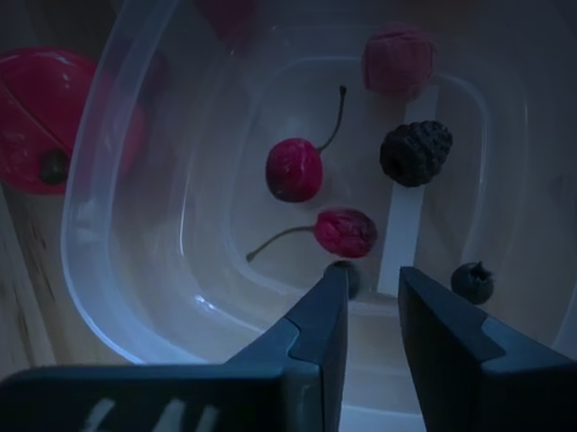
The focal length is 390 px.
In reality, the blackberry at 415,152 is 2.3 cm wide.
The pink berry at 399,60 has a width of 2.9 cm.
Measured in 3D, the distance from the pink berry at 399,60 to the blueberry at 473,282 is 8.6 cm.
